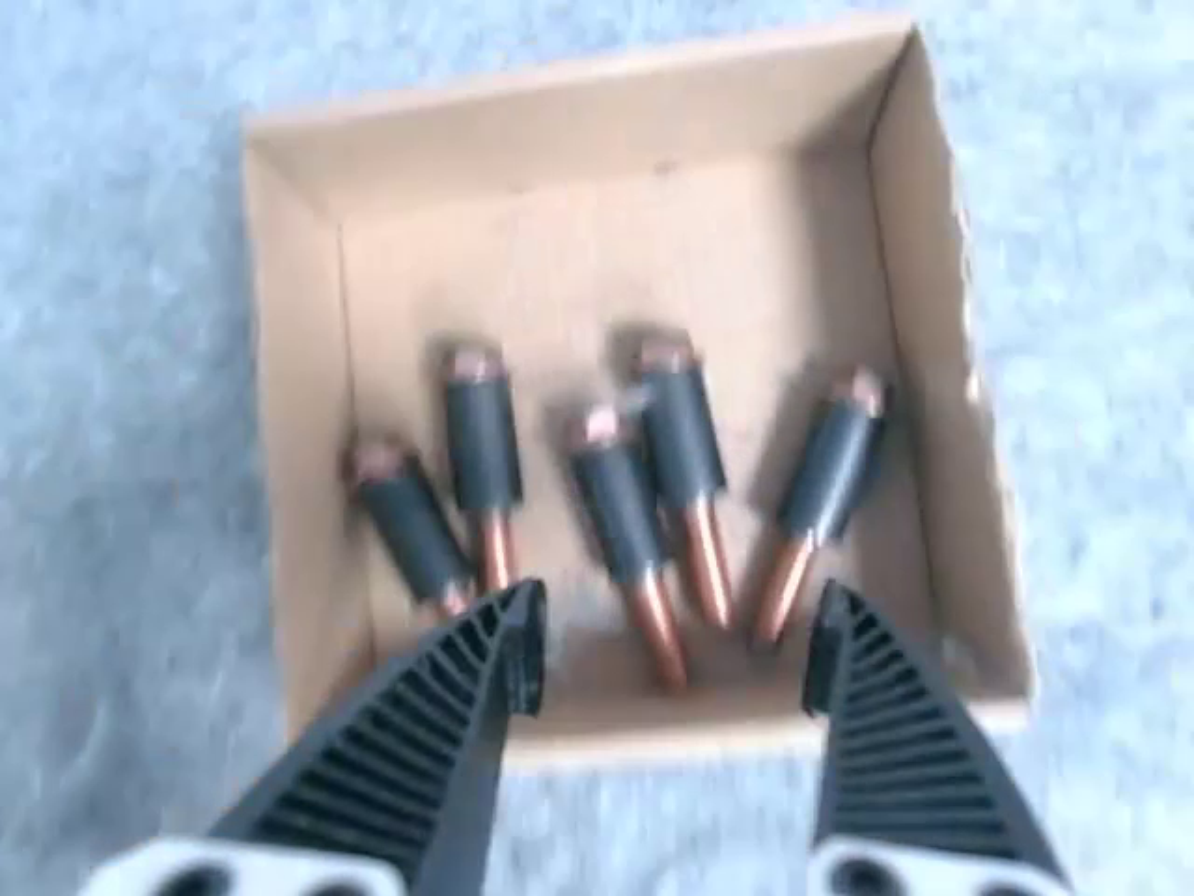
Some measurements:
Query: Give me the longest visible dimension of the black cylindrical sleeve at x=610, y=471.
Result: approximately 3.2 cm
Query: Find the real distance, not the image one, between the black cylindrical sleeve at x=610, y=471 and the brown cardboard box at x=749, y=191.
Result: approximately 8.6 cm
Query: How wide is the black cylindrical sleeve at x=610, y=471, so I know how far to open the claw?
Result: approximately 1.6 cm
